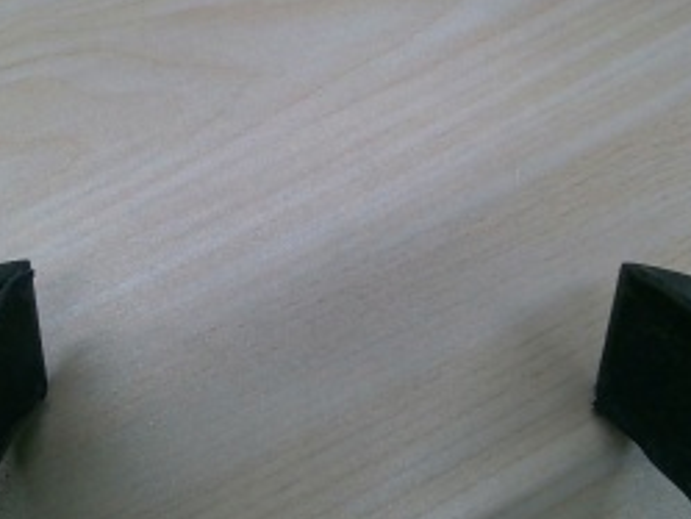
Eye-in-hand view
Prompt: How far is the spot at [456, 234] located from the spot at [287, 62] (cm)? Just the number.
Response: 5.3

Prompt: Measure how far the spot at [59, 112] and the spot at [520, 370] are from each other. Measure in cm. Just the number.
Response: 10.4

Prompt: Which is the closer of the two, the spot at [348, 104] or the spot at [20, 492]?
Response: spot at [20, 492]

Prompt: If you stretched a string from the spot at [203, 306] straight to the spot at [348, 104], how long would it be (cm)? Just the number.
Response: 5.4

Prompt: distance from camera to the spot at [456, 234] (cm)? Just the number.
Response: 11.9

